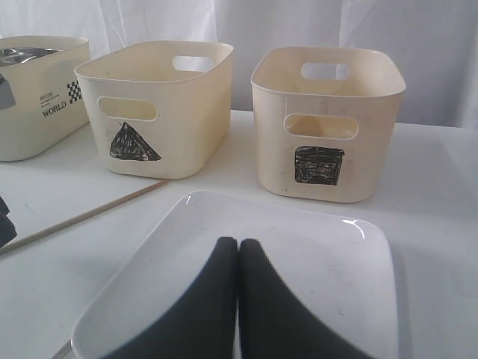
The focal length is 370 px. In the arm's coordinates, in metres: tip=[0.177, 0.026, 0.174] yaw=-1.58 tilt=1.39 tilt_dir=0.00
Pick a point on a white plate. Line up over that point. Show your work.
White plate: at (332, 259)
Going straight down, the gripper lands: below the picture
Gap right in the picture ≈ 0.086 m
Gap up in the picture ≈ 0.180 m
Picture right, in the arm's axes = (cos(yaw), sin(yaw)) = (cos(-1.58), sin(-1.58)) = (-0.009, -1.000)
Picture up, in the arm's axes = (-sin(yaw), cos(yaw)) = (1.000, -0.009)
Move = gap right × picture right + gap up × picture up = 0.086 × (-0.009, -1.000) + 0.180 × (1.000, -0.009) = (0.179, -0.088) m
Target = tip + move = (0.177, 0.026) + (0.179, -0.088) = (0.356, -0.062) m
Distance to move = √(0.179² + (-0.088)²) = 0.199 m
Lined up before the move (within 0.02 m)? 0.199 ≥ 0.02, so no
